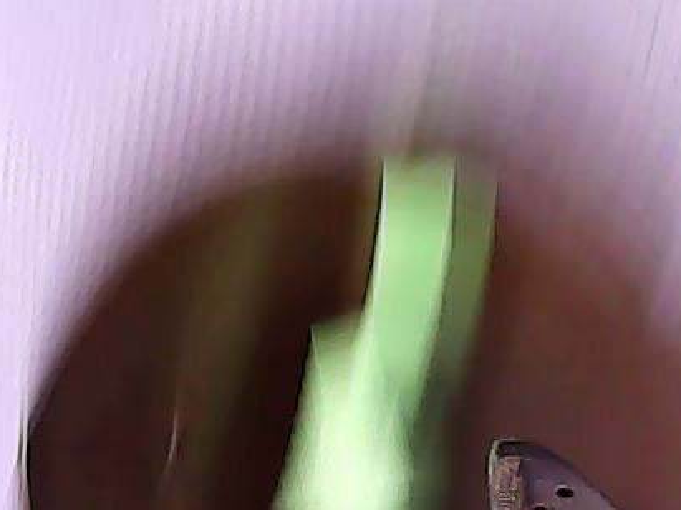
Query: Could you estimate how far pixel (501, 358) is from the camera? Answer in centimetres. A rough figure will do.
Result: 24 centimetres
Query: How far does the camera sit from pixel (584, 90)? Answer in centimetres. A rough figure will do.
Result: 23 centimetres
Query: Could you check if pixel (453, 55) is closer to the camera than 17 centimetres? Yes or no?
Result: no
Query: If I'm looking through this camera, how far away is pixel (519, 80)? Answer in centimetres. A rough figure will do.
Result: 24 centimetres
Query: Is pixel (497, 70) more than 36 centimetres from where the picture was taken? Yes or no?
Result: no
